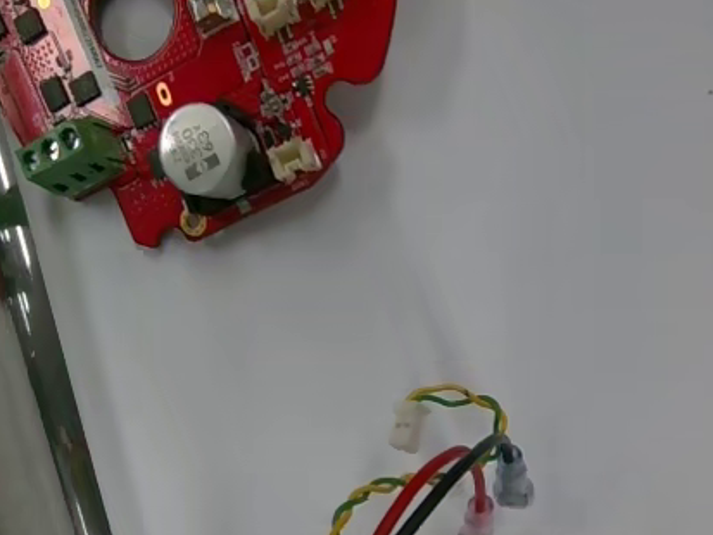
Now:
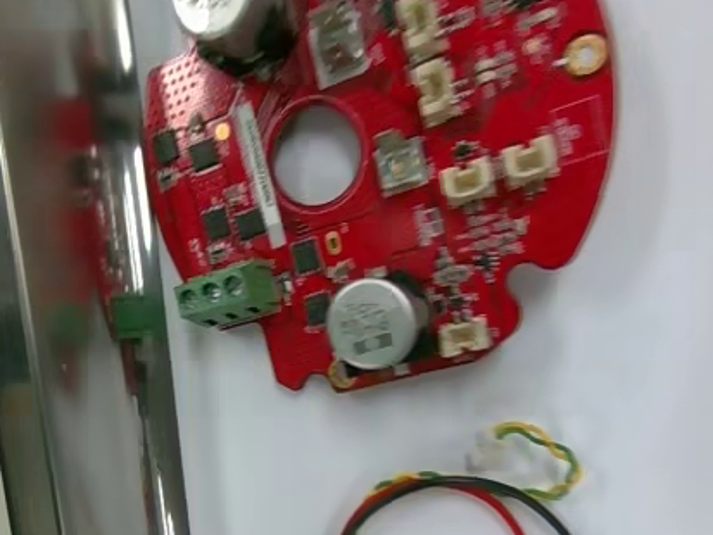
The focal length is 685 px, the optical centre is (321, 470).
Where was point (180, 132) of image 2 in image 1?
[3, 7]
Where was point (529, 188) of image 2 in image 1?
[330, 8]
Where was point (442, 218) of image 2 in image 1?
[258, 51]
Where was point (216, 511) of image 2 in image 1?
[100, 383]
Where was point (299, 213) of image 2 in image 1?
[127, 69]
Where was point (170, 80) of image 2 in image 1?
out of view
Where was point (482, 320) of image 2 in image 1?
[309, 143]
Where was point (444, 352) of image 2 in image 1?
[276, 176]
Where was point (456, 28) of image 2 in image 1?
out of view
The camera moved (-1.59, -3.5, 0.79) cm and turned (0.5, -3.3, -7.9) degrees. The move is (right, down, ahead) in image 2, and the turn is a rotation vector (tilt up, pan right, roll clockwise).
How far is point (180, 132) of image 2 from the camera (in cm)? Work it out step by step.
Match in image 1: (3, 7)
Lens distortion: too large to triangulate
Estimated depth ≈ 13.9 cm
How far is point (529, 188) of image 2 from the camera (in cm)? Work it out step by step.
Match in image 1: (330, 8)
Lens distortion: too large to triangulate
Estimated depth ≈ 12.0 cm
